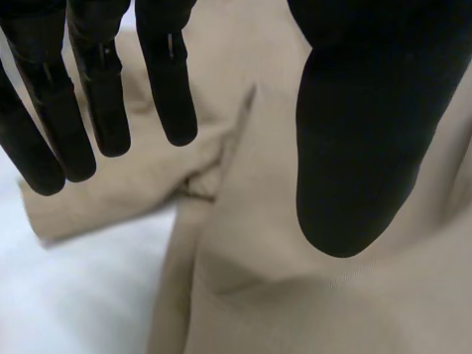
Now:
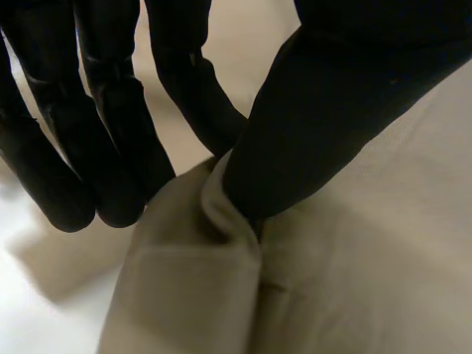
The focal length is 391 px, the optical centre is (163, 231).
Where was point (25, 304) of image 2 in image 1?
[66, 273]
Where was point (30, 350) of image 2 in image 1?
[64, 316]
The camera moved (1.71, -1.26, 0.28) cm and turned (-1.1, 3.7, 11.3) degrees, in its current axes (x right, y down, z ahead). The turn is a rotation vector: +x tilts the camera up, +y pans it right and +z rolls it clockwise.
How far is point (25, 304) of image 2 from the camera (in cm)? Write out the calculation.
In image 1: (66, 273)
Lens distortion: small
Without the rotation = (66, 273) rotated by (1.1, -3.7, -11.3) degrees = (49, 287)
Parallax in x = 49 - 25 = 24 px
Pixels from centre = 49 - 163 = -114 px
Depth = (focal length * move right - pixels from centre * move ahead) / parallax = (391 * 1.71 - (-114) * 0.28) / 24 = (668.61 - (-31.92)) / 24 = 700.53 / 24 = 29.2 cm
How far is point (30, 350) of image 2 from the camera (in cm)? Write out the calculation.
In image 1: (64, 316)
Lens distortion: small
Without the rotation = (64, 316) rotated by (1.1, -3.7, -11.3) degrees = (56, 330)
Parallax in x = 56 - 30 = 26 px
Pixels from centre = 56 - 163 = -107 px
Depth = (focal length * move right - pixels from centre * move ahead) / parallax = (391 * 1.71 - (-107) * 0.28) / 26 = (668.61 - (-29.96)) / 26 = 698.57 / 26 = 26.9 cm
